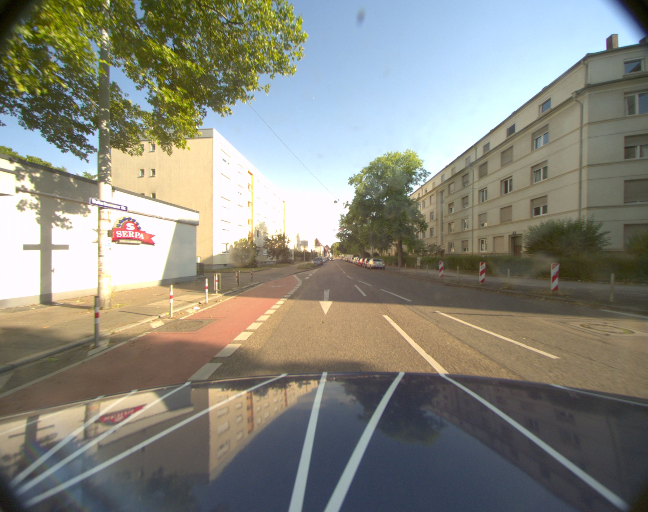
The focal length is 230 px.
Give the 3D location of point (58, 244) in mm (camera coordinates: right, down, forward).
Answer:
(-9054, -483, 7722)

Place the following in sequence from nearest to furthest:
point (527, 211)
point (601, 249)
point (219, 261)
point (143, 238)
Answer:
1. point (143, 238)
2. point (601, 249)
3. point (527, 211)
4. point (219, 261)

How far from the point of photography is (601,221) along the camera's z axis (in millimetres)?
15982

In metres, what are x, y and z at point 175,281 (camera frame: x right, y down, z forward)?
(-8.45, 1.29, 12.81)

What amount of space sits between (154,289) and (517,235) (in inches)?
1176

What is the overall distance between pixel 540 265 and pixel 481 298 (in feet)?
28.0

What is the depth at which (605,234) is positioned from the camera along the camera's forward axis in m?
13.5

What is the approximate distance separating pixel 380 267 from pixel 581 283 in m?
17.4

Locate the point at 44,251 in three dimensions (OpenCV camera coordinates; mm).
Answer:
(-9095, -212, 7361)

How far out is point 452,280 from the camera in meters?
14.8

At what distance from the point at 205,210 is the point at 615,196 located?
3460 cm

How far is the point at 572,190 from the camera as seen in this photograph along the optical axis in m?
17.2

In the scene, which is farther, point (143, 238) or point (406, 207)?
point (406, 207)

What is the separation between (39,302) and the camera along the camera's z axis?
725 cm

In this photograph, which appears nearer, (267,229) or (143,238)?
(143,238)

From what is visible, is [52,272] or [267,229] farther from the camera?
[267,229]

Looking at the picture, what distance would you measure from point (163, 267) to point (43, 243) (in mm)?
4749

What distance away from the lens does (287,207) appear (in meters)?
55.4

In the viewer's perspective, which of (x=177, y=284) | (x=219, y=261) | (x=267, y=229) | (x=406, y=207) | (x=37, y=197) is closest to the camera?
(x=37, y=197)

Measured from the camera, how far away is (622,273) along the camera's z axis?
11142 mm

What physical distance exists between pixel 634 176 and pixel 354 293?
21408mm

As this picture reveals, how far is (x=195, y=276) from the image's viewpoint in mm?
14553

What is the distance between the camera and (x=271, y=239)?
37586 millimetres
